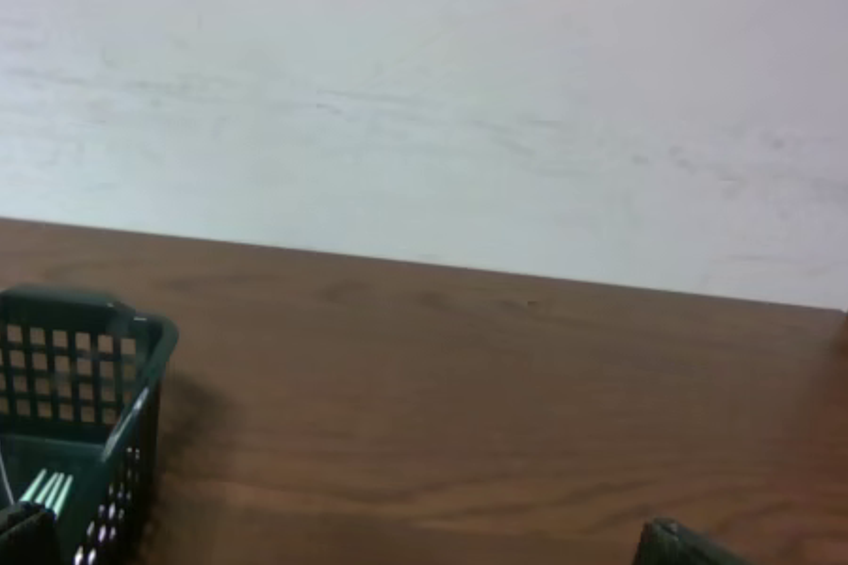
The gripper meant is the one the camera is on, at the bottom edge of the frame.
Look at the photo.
[request] Need the left-right offset of the black container at (0, 388) wrt the fingertips. Answer in centimeters.
[reply] 19 centimetres to the left
[request] depth of the black container at (0, 388)
Answer in centimeters.
[reply] 33 centimetres
